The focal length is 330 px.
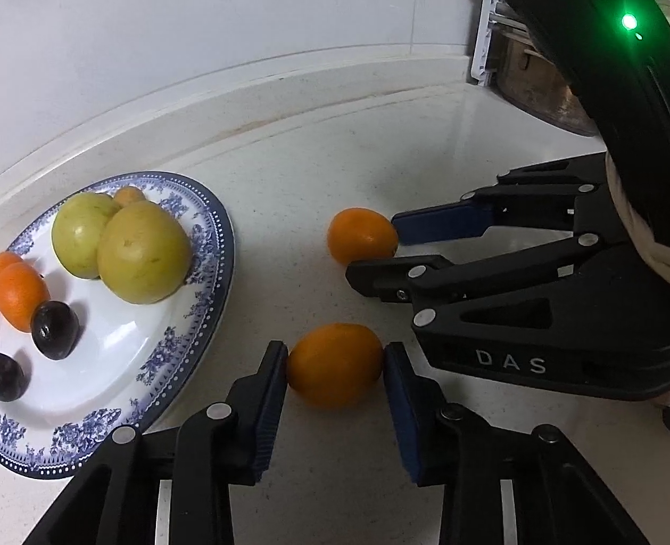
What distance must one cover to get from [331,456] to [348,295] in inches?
3.03

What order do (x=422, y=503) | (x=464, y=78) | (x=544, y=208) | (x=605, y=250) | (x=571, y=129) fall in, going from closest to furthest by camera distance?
(x=605, y=250) < (x=422, y=503) < (x=544, y=208) < (x=571, y=129) < (x=464, y=78)

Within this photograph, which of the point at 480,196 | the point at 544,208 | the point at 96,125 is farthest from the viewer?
the point at 96,125

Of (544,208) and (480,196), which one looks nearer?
(544,208)

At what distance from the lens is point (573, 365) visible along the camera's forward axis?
0.06 meters

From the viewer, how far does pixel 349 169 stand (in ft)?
0.77

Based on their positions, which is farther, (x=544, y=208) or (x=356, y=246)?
(x=356, y=246)

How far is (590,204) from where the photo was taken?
0.279 feet

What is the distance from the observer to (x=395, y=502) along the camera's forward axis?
0.10 meters

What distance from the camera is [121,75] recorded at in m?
0.18

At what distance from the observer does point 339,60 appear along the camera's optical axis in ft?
0.98

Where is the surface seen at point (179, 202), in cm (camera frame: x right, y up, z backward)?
(-10.0, 4.4, -19.0)

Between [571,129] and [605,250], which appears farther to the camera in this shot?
[571,129]

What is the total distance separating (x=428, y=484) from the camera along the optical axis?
0.06m

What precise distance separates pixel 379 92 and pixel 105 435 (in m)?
0.40

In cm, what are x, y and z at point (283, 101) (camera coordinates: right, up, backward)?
(-5.0, 16.6, -28.4)

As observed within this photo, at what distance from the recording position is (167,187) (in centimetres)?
20.0

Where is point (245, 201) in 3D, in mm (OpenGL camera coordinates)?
(-59, 47, -208)

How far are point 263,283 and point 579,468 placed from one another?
0.499 ft

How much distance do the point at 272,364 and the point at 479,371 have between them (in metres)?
0.06

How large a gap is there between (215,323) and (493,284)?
10.7 centimetres

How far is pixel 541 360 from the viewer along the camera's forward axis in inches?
2.45

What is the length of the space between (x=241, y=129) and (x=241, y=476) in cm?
28.7
